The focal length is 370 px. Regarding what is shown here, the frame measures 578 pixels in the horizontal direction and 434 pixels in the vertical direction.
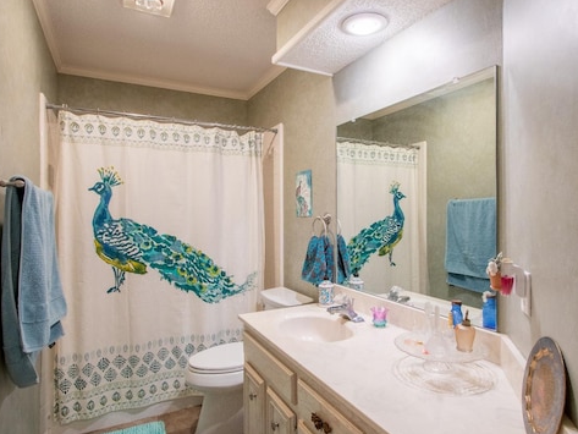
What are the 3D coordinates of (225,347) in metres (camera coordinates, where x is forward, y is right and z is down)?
(2.56, -0.42, 0.89)

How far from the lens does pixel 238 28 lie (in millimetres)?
2351

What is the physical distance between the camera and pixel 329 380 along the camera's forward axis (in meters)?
1.18

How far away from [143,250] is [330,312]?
1.40m

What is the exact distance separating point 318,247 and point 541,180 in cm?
145

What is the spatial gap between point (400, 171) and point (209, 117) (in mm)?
2289

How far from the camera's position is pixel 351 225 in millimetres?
2126

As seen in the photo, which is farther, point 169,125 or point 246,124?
point 246,124

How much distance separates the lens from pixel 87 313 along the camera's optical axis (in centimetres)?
247

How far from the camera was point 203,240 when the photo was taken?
9.01 feet

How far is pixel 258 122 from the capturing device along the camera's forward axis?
3.37m

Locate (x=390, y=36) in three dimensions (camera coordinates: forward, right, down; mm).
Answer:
(1714, 489, -865)

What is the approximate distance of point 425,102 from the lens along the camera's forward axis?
5.14 feet

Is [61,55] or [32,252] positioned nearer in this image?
[32,252]

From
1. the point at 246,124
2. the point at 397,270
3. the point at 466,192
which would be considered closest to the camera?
the point at 466,192

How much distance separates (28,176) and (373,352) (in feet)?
6.18

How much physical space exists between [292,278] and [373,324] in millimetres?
1110

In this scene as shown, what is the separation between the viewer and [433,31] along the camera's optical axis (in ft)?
4.94

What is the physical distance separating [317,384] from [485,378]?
0.54 meters

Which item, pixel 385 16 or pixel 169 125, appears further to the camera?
pixel 169 125

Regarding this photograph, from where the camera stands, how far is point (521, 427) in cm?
88

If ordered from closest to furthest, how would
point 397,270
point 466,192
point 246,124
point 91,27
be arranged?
1. point 466,192
2. point 397,270
3. point 91,27
4. point 246,124

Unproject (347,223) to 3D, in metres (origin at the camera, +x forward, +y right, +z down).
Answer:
(2.15, 0.35, 0.04)
